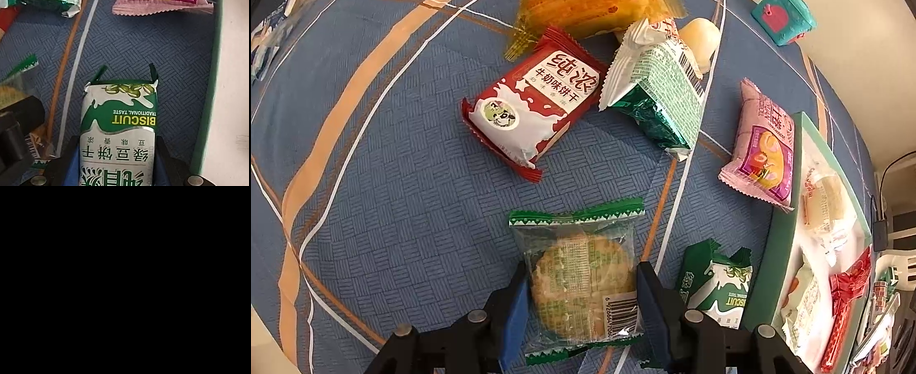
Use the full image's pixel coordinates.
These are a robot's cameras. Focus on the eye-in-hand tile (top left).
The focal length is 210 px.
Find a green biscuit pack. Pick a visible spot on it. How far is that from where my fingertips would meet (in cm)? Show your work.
Where the fingertips would meet: pixel (115, 144), depth ≈ 12.9 cm
Green biscuit pack: pixel (119, 136), depth ≈ 10.2 cm
Ahead = object depth − fingertip depth = 10.2 − 12.9 = -2.7 cm
Right of the fingertips ≈ 0.1 cm
Down from the fingertips ≈ -1.2 cm
Distance = √(ahead² + right² + down²) = √((-2.7)² + 0.1² + (-1.2)²) = 3.0 cm
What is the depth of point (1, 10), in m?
0.148
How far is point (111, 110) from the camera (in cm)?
10.6
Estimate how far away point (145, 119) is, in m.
0.104
